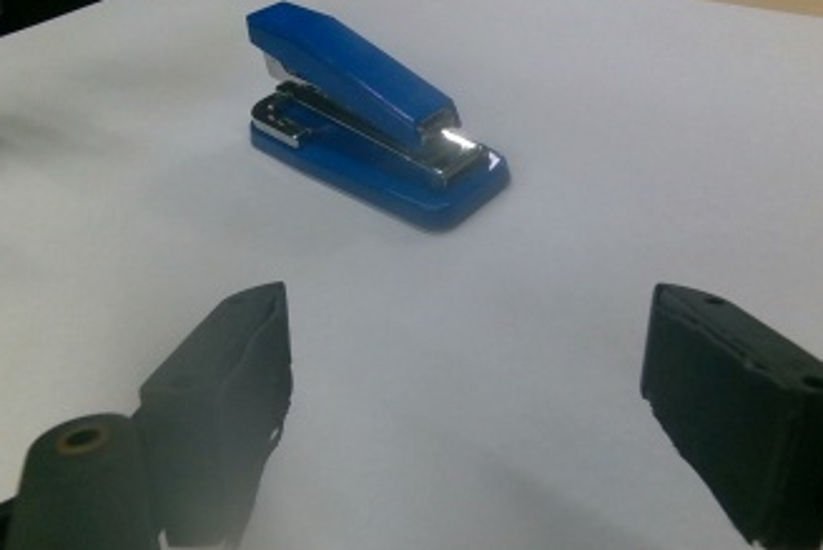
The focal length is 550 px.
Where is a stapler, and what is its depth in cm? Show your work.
Location: (355, 121)
Opposite edges: (335, 184), (395, 63)
Apparent size = sqrt((395 - 335)**2 + (184 - 63)**2) = 135 px
Actual size ~ 5.6 cm
Distance from the camera = focal length * actual size / apparent size = 550 * 5.6 / 135 = 22.8 cm
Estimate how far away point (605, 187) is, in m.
0.223
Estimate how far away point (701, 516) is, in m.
0.131
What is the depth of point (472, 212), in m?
0.220
